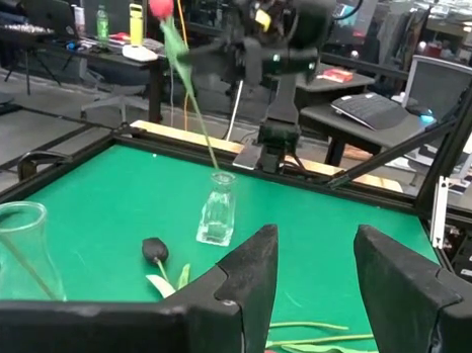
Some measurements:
[request] Tell me the along-axis distance from the gripper's tips to the green stem @ [323, 325].
[reply] 23.7 centimeters
[request] Before grasping the green stem @ [323, 325], should you move the gripper right? Yes or no?
[reply] yes
[request] vertical gripper-frame offset to the green stem @ [323, 325]?
[reply] down by 25.6 centimeters
